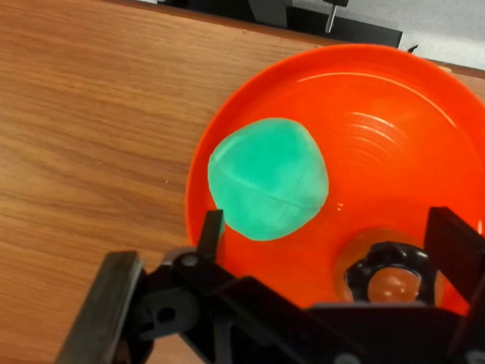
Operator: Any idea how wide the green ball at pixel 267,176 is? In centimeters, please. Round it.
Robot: The green ball at pixel 267,176 is approximately 6 centimeters in width.
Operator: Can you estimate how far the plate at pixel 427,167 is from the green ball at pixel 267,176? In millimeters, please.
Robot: A straight line from the green ball at pixel 267,176 to the plate at pixel 427,167 would be 104 millimeters long.
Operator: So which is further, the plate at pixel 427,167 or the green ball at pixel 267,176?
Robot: Of the plate at pixel 427,167 and the green ball at pixel 267,176, the one with the larger depth is the plate.
